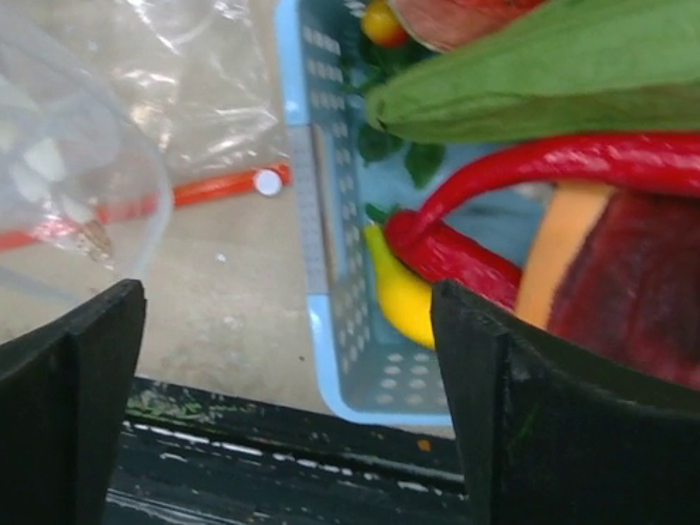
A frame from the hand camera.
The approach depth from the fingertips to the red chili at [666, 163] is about 7.4cm.
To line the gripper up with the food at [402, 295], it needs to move 6.2cm right.
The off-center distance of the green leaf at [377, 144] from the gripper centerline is 5.0cm right.
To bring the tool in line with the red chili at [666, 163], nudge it right.
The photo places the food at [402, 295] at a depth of 30.5cm.
